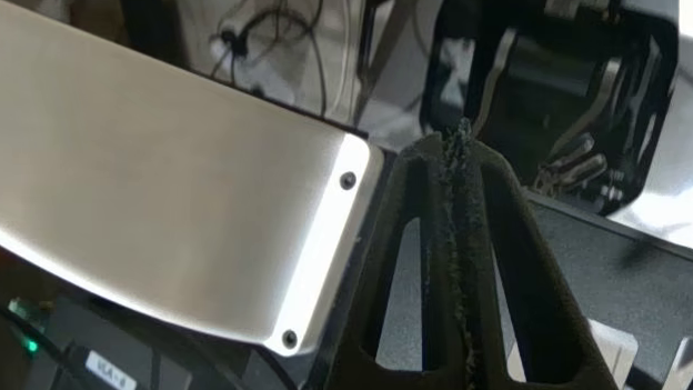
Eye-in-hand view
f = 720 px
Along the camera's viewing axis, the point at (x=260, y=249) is 36.5 centimetres out.
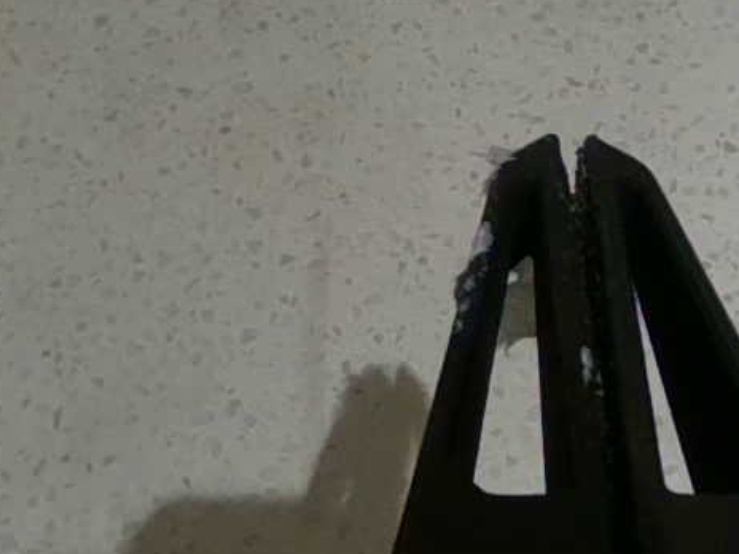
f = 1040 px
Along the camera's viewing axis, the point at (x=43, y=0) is 31.2 centimetres out.
